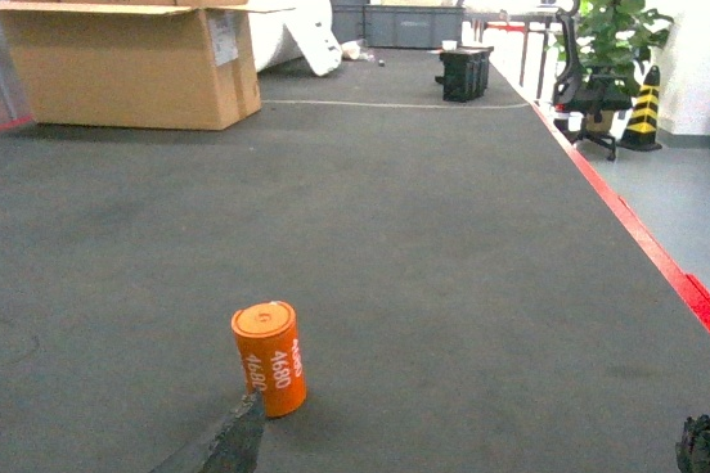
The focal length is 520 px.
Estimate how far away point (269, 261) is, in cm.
62.6
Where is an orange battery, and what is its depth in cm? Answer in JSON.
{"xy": [264, 327], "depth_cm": 36.4}
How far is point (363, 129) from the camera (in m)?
1.21
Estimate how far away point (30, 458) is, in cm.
36.2
